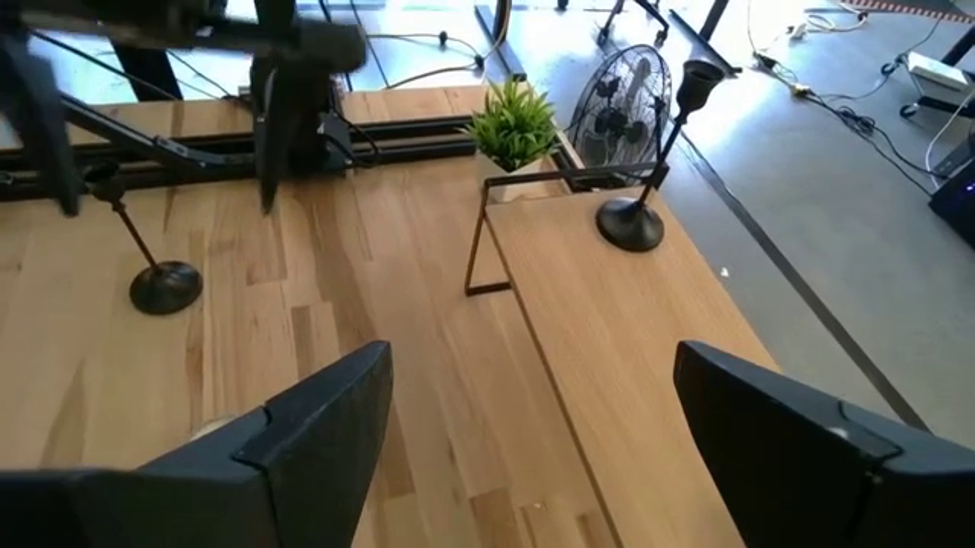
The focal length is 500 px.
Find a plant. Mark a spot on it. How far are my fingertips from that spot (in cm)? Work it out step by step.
Where the fingertips would meet: pixel (544, 358), depth ≈ 10.9 cm
Plant: pixel (512, 130), depth ≈ 61.3 cm
Forward = object depth − fingertip depth = 61.3 − 10.9 = 50.4 cm
Right of the fingertips ≈ 0.9 cm
Down from the fingertips ≈ -19.7 cm
Straight-line distance = √(forward² + right² + down²) = √(50.4² + 0.9² + (-19.7)²) = 54.1 cm
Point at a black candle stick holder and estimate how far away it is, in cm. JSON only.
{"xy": [168, 283], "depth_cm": 52.2}
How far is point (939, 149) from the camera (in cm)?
272.9
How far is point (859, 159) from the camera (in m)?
2.55
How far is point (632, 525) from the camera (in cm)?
32.3
